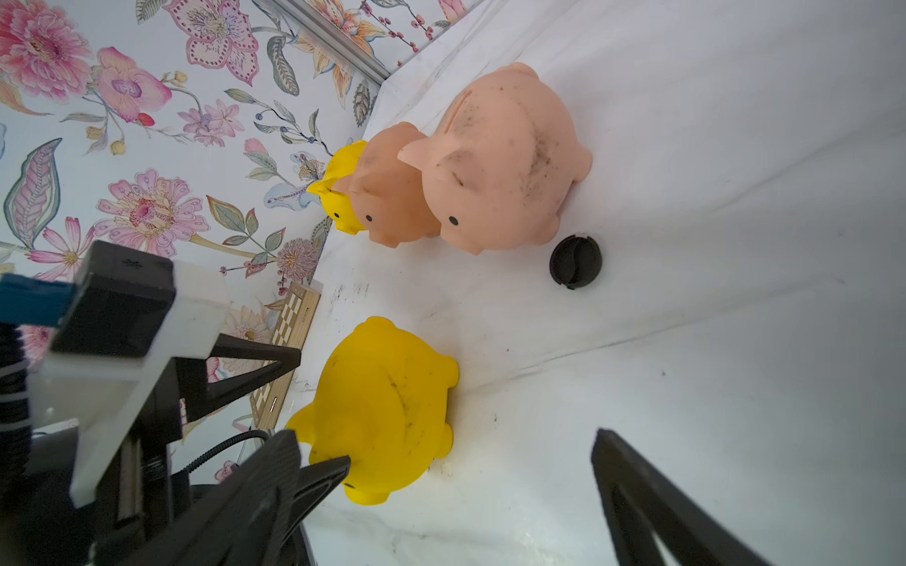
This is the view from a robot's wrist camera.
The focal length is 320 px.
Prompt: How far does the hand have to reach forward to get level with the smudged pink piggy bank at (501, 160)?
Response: approx. 0.131 m

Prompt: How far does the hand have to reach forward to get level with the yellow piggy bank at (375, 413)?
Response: approx. 0.077 m

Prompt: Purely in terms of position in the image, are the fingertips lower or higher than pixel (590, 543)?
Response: higher

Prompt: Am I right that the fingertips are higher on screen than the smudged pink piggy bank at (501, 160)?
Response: no

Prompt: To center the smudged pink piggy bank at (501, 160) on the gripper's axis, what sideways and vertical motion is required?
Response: 0.033 m to the right; 0.060 m up

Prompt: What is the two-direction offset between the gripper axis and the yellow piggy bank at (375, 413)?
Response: 0.043 m to the left; 0.074 m down

